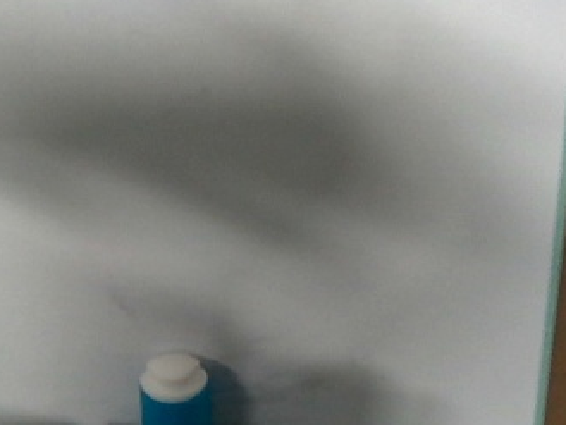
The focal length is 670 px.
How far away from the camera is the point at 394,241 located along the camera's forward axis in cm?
15.0

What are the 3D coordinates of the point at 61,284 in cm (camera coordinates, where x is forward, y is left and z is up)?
(14.7, 5.1, -1.6)

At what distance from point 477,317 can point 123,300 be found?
0.081 m

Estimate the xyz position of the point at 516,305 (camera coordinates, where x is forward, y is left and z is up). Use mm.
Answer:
(155, -53, -21)

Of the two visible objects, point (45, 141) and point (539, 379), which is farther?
point (539, 379)

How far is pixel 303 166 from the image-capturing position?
0.144 m

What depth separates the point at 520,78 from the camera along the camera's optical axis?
142mm

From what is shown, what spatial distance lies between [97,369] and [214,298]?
0.033 metres

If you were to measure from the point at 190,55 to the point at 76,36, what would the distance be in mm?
24

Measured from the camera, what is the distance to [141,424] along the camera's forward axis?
147 millimetres

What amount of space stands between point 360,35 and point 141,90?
46mm

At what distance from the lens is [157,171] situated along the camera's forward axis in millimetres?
142

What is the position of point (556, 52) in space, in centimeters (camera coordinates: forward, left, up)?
(14.2, -5.5, 3.2)

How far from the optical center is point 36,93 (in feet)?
0.447

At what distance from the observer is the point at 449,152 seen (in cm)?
14.5

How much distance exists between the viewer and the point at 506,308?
15.6 centimetres

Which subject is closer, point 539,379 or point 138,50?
point 138,50

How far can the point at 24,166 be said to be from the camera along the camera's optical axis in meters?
0.140

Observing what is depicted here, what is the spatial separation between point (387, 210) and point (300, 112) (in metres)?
0.029

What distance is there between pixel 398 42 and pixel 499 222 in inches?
1.78
